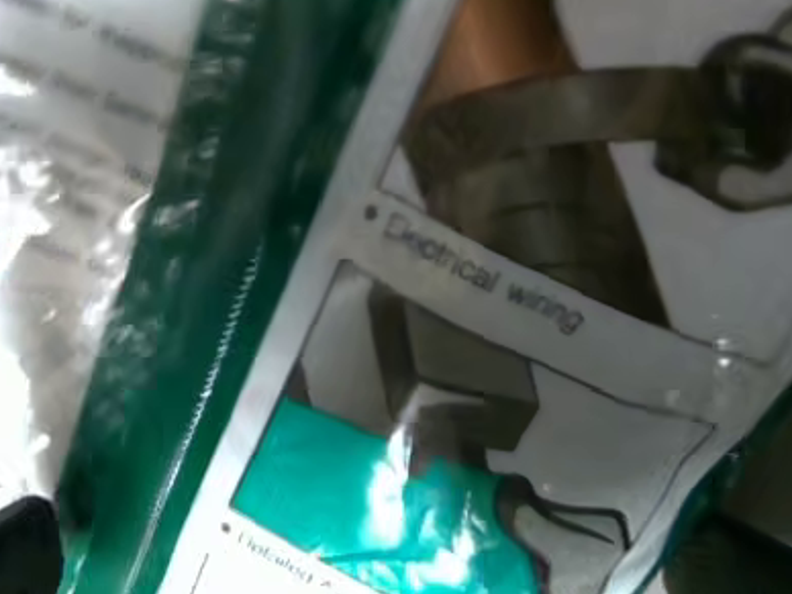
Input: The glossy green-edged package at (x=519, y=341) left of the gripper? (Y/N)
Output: N
